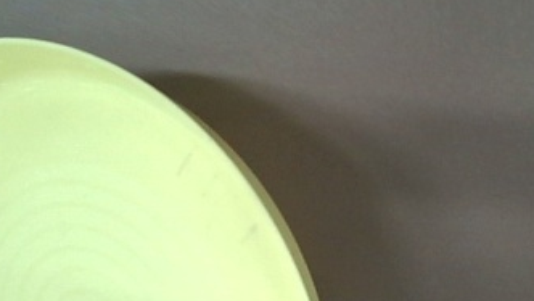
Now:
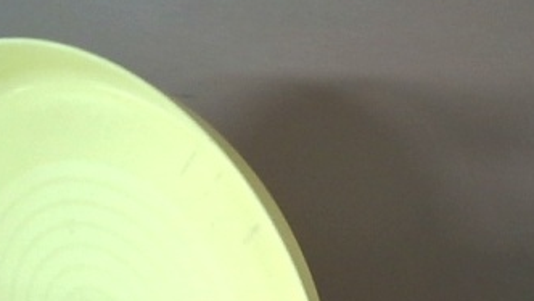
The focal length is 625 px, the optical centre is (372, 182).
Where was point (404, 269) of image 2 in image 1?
out of view
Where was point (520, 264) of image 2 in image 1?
out of view
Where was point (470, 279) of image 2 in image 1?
out of view
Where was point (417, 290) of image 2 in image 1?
out of view
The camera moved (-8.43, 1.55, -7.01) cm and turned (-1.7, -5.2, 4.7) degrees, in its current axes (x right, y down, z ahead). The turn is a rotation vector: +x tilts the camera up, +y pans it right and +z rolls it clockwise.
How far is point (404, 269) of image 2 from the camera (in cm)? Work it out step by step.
Same point in image 1: out of view, so can't triangulate
Depth by eye ≈ 31.1 cm
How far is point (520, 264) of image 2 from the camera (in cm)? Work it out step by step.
Same point in image 1: out of view, so can't triangulate
Depth by eye ≈ 30.3 cm
